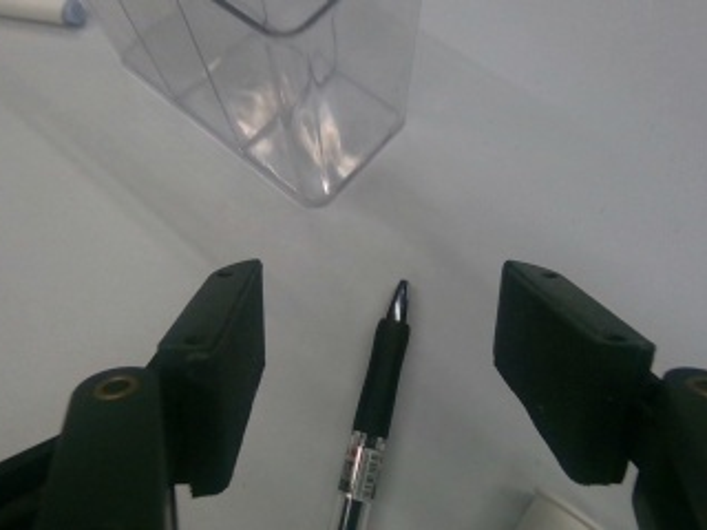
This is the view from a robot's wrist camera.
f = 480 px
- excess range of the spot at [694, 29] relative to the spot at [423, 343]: 1.9 inches
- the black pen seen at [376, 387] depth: 6.2 inches
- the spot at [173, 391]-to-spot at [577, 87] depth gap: 5.8 inches
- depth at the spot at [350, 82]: 5.7 inches
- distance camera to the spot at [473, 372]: 6.6 inches
